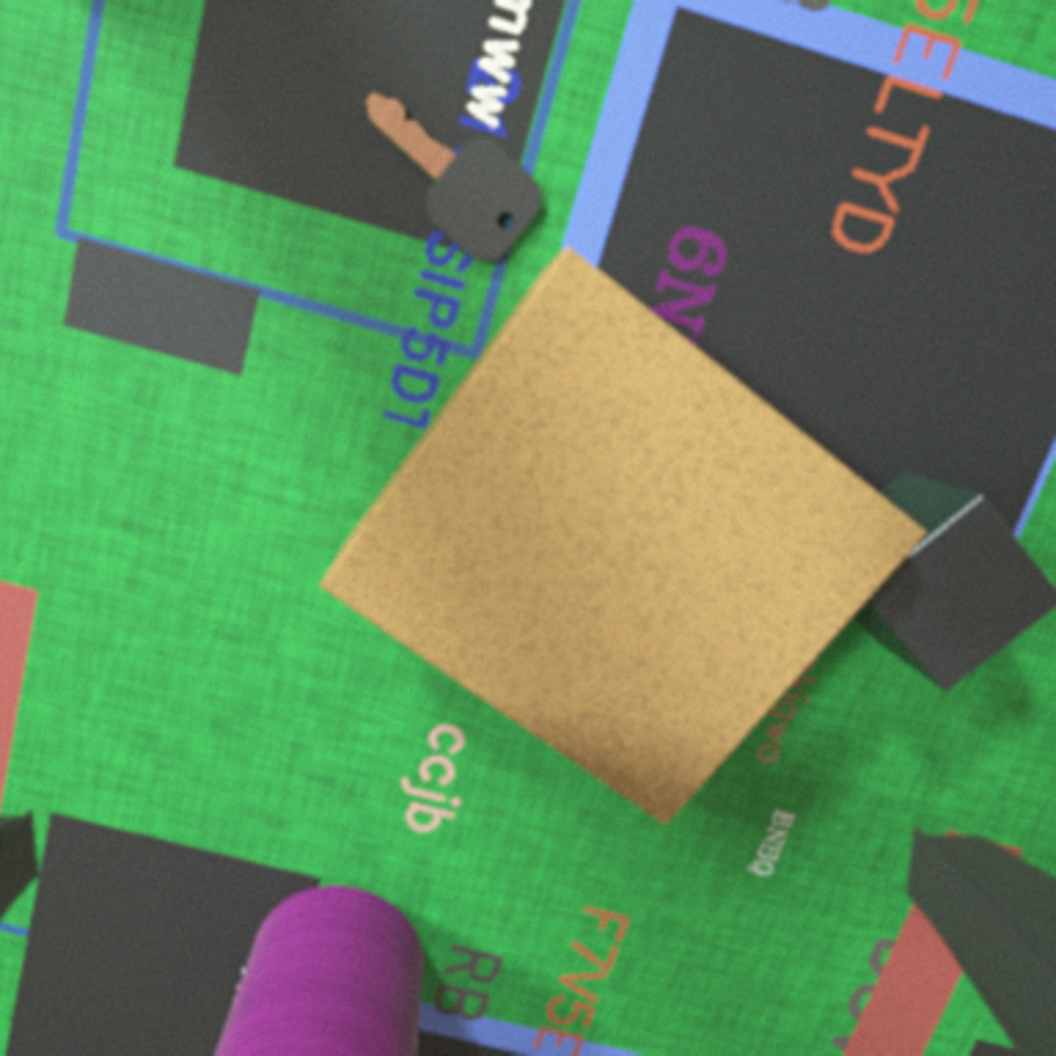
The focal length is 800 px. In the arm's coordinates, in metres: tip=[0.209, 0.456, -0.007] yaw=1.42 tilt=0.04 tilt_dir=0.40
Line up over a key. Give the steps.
Key: at (466, 185)
Spot straight below the gripper: (467, 626)
Offset right in the image ≈ -0.002 m
Offset up in the image ≈ 0.091 m
Image right, in the arm's axes = (cos(yaw), sin(yaw)) = (cos(1.42), sin(1.42)) = (0.150, 0.989)
Image up, in the arm's axes = (-sin(yaw), cos(yaw)) = (-0.989, 0.150)
Move = offset right * image right + offset up * image up = -0.002 * (0.150, 0.989) + 0.091 * (-0.989, 0.150) = (-0.090, 0.012) m
Goal = tip + move = (0.209, 0.456) + (-0.090, 0.012) = (0.119, 0.468) m
Distance to move = sqrt((-0.090)^2 + 0.012^2) = 0.091 m
Lined up before the move (within 0.02 m)? 0.091 >= 0.02, so no
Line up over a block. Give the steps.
Block: at (955, 584)
Spot straight below the gripper: (467, 626)
Offset right in the image ≈ 0.105 m
Offset up in the image ≈ 0.006 m
Image right, in the arm's axes = (cos(yaw), sin(yaw)) = (cos(1.42), sin(1.42)) = (0.150, 0.989)
Image up, in the arm's axes = (-sin(yaw), cos(yaw)) = (-0.989, 0.150)
Move = offset right * image right + offset up * image up = 0.105 * (0.150, 0.989) + 0.006 * (-0.989, 0.150) = (0.010, 0.105) m
Goal = tip + move = (0.209, 0.456) + (0.010, 0.105) = (0.219, 0.561) m
Distance to move = sqrt(0.010^2 + 0.105^2) = 0.105 m
Lined up before the move (within 0.02 m)? 0.105 >= 0.02, so no
